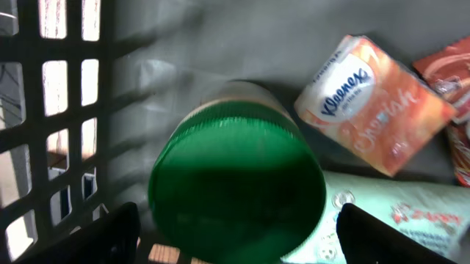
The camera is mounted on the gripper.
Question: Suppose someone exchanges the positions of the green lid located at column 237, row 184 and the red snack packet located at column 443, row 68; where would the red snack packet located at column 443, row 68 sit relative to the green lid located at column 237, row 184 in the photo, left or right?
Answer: left

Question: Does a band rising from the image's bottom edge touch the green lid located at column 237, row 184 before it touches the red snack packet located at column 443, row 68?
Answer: yes

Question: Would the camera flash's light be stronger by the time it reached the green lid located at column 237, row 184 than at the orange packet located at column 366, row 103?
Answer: yes

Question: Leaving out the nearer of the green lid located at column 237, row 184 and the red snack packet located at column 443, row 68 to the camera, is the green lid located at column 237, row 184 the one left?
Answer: no

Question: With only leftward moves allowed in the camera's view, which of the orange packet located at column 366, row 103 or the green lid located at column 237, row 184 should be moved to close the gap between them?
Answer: the orange packet

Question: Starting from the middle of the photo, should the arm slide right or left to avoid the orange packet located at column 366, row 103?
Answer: left

